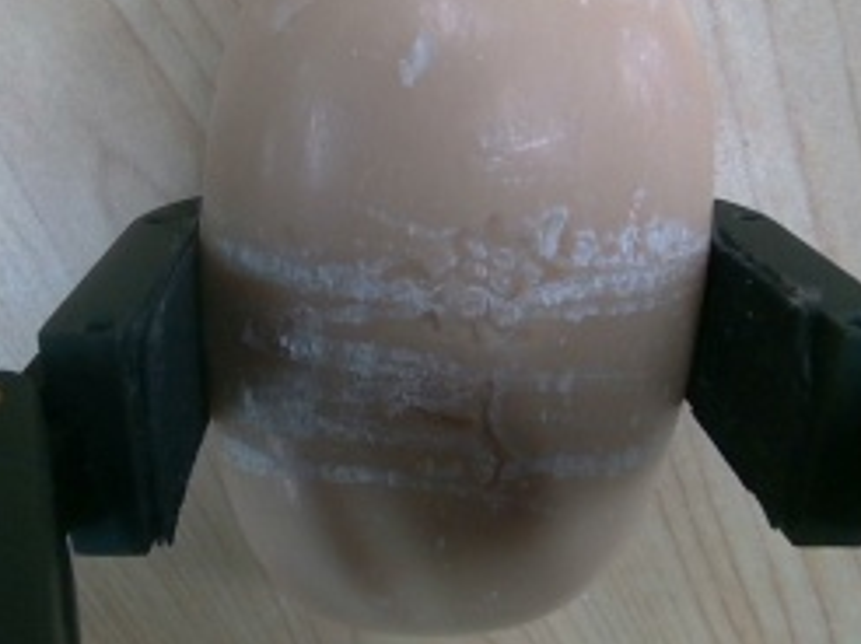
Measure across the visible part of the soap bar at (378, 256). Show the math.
Actual size ≈ 5.3 cm
Endpoints: (200, 247), (700, 273)
Apparent size = √((700 − 200)² + (273 − 247)²) = 501 px
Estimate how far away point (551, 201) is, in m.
0.071
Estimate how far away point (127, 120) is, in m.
0.097
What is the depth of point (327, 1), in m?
0.070
